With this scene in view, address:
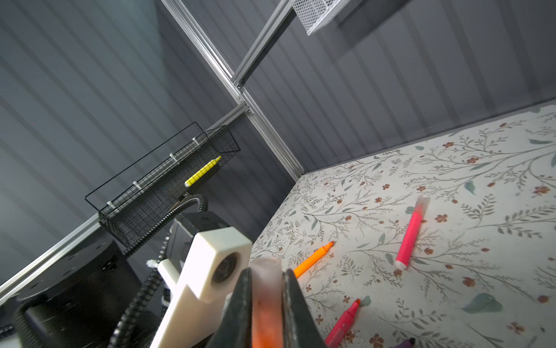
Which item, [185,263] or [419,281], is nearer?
[185,263]

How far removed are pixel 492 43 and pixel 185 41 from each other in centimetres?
85.8

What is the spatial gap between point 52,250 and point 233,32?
0.759 meters

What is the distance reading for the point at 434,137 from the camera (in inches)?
18.68

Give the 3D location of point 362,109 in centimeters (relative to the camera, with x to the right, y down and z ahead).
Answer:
(27.7, -16.6, 57.0)

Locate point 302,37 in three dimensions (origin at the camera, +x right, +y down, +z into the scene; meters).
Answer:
(0.099, -0.349, 0.549)

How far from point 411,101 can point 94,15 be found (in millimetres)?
947

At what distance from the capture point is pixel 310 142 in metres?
0.773

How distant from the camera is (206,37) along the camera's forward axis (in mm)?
755

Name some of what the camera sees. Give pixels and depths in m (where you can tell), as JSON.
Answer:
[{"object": "pink-red pen", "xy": [409, 235], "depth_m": 0.309}, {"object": "yellow pen", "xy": [202, 172], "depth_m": 0.519}, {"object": "black wire basket", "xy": [144, 207]}]

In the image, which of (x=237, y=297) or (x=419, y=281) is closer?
(x=237, y=297)

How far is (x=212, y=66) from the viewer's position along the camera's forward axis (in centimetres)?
77.8

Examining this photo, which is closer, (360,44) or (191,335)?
(191,335)

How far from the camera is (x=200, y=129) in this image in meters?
0.701

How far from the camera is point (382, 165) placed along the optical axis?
513mm

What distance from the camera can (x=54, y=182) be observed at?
0.484 m

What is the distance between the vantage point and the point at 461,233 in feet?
0.900

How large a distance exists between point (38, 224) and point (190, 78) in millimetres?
571
